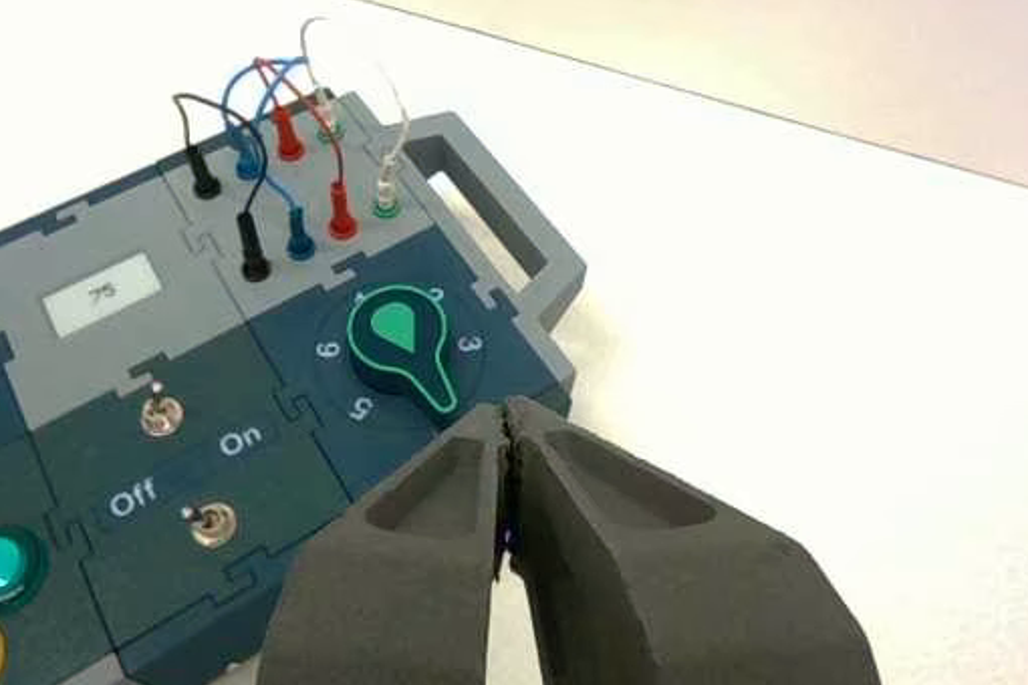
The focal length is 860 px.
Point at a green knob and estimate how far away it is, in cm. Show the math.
Location: (404, 347)
Edges: (352, 360), (452, 348)
Span in the image = √((452 − 352)² + (360 − 348)²) = 101 px
Physical span ≈ 4.1 cm
Distance from the camera = focal length × physical span ÷ span in the image = 860 × 4.1 ÷ 101 = 34.9 cm
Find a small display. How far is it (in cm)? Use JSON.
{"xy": [101, 291], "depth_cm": 38.9}
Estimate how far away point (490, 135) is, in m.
0.543
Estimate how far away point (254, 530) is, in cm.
33.0
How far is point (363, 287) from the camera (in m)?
0.388
